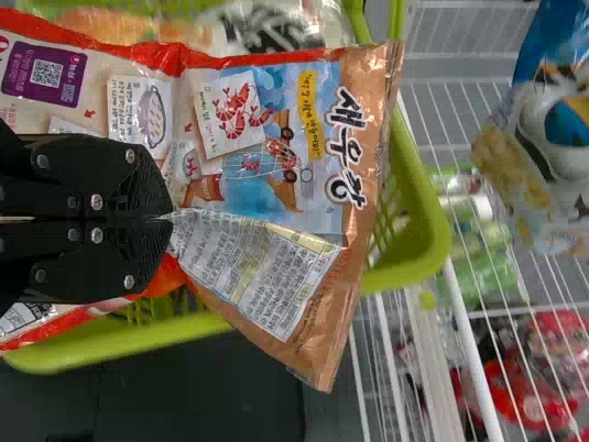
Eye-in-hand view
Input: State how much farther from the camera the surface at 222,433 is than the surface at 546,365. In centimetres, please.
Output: 16.0 cm.
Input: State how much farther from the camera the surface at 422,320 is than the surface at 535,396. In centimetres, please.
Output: 16.1 cm.
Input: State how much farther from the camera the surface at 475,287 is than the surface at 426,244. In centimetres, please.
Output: 39.9 cm.
